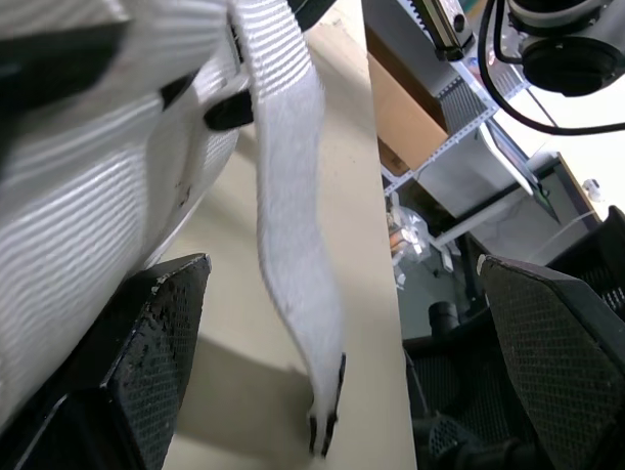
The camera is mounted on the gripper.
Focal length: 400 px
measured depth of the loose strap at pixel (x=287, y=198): 2.9 inches
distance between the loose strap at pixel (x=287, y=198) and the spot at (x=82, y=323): 1.5 inches
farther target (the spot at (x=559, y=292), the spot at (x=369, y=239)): the spot at (x=369, y=239)
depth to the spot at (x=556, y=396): 2.7 inches
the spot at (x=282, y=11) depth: 2.6 inches
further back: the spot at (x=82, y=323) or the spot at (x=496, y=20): the spot at (x=496, y=20)
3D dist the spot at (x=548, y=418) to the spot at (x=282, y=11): 3.3 inches
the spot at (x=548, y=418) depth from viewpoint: 2.8 inches
